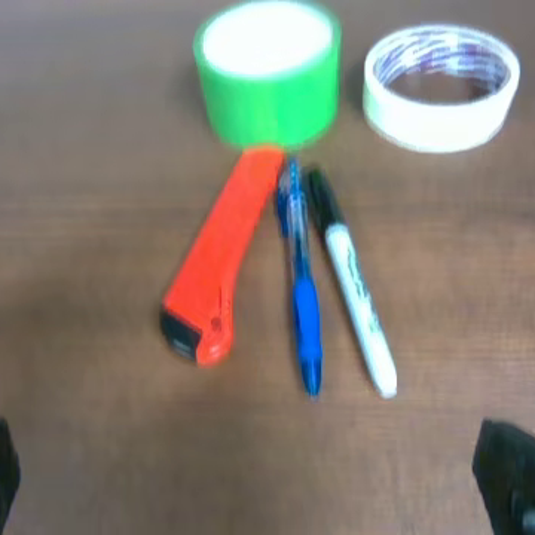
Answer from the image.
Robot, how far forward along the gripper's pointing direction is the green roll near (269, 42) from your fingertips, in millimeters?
255 mm
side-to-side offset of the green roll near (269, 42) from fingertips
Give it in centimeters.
Right: 1.0 cm
